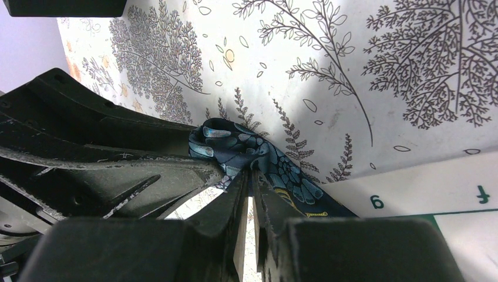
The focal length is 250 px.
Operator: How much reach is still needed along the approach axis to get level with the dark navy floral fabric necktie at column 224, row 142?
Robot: about 1.6 centimeters
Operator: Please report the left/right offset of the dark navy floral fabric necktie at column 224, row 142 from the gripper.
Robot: 1.5 centimeters to the left
